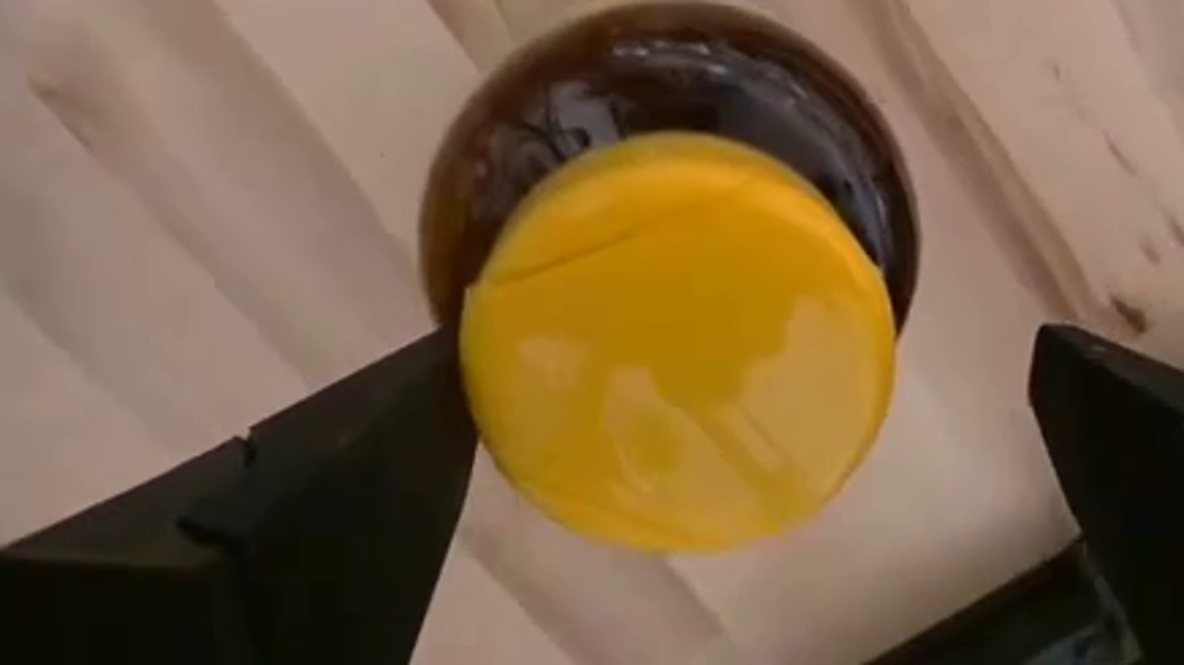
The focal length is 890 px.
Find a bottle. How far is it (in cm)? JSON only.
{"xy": [672, 204], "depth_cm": 8.9}
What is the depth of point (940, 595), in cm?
27.4
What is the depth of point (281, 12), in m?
0.210
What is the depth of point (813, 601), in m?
0.272
